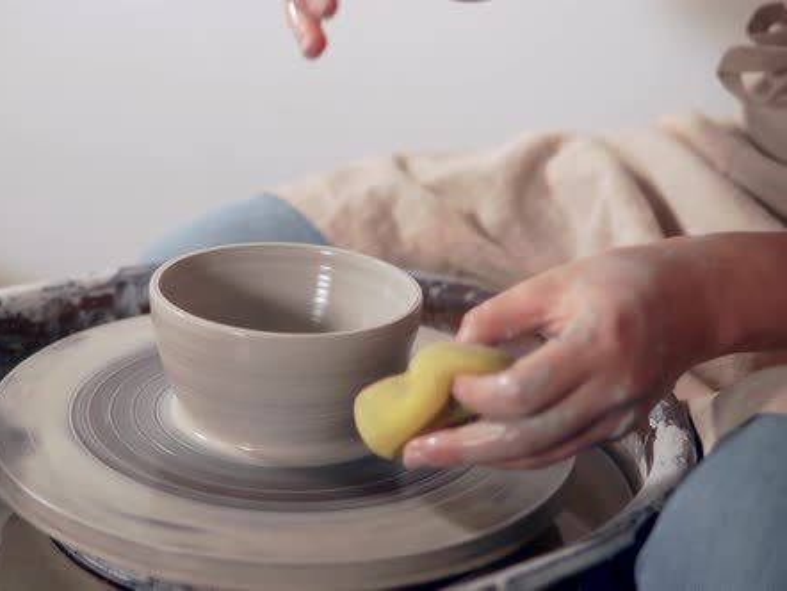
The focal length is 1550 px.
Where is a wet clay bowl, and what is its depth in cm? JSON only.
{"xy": [278, 344], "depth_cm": 76.4}
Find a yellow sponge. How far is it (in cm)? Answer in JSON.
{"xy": [421, 396], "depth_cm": 70.8}
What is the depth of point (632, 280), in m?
0.73
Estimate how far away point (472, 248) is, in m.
1.05
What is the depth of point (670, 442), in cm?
78.1
